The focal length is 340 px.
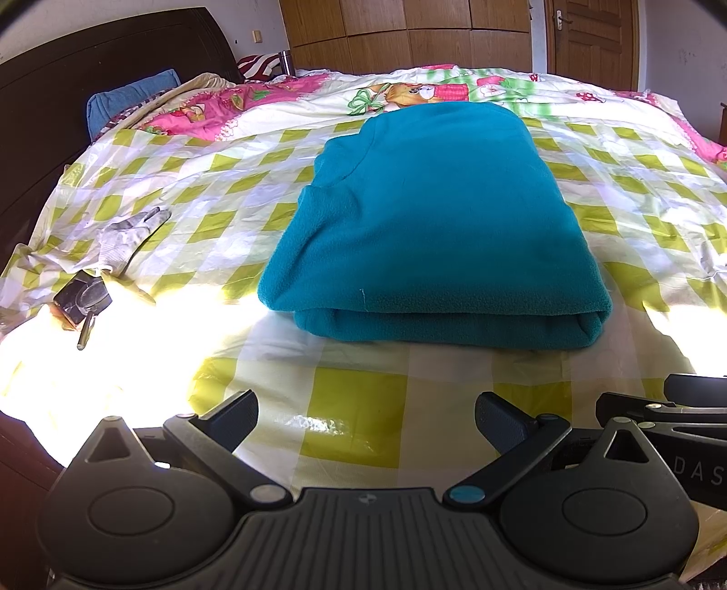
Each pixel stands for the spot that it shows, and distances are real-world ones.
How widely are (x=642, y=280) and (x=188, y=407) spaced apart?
14.12 inches

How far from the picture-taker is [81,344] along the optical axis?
27.5cm

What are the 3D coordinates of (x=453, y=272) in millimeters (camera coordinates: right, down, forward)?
(51, -26, 191)

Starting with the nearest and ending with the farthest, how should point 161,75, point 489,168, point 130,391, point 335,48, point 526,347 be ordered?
point 526,347 → point 130,391 → point 489,168 → point 161,75 → point 335,48

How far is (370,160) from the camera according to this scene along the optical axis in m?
0.280

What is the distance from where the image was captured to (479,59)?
1639mm

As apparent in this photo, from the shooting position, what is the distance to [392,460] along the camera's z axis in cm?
16.8

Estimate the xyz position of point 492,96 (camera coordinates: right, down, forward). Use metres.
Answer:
(0.272, -0.474, 0.574)

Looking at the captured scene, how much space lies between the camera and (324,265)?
209mm

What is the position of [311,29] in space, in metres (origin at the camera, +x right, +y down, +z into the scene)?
(-0.366, -1.972, 1.668)

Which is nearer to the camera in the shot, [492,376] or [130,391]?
[492,376]

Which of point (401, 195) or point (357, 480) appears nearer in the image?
point (357, 480)

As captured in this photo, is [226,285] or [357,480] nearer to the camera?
[357,480]

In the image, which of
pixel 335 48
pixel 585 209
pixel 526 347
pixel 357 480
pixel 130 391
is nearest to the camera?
pixel 357 480

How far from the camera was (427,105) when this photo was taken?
0.332 metres

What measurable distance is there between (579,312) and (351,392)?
14.4 cm

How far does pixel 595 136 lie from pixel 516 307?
535 millimetres

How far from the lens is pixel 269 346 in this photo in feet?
0.713

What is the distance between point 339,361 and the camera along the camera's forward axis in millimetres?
206

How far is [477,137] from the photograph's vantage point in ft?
0.965

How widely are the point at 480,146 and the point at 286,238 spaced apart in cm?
21.2

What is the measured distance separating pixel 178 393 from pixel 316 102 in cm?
67.9

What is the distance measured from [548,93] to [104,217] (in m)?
0.989
